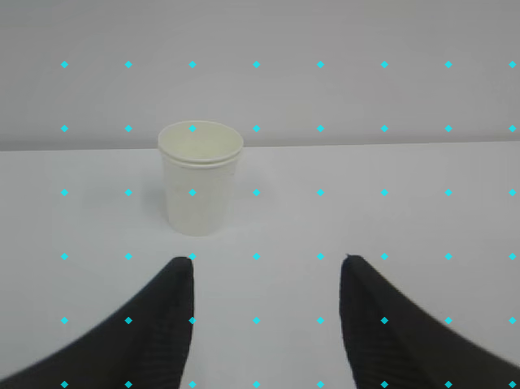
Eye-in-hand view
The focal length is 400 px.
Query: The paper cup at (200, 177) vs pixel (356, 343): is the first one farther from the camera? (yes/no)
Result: Yes.
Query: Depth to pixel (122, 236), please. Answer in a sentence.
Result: It's about 0.350 m away.
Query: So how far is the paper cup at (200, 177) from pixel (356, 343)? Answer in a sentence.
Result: I get 0.229 m.
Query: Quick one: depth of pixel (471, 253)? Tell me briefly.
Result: 0.385 m.
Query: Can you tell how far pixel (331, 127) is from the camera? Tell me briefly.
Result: 0.564 m from the camera.
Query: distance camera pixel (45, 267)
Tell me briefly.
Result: Roughly 0.309 m.
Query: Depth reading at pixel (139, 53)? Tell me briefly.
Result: Somewhere near 0.447 m.
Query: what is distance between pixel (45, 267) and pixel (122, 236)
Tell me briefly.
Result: Just about 0.063 m.
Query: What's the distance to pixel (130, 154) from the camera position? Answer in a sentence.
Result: I'd estimate 0.471 m.
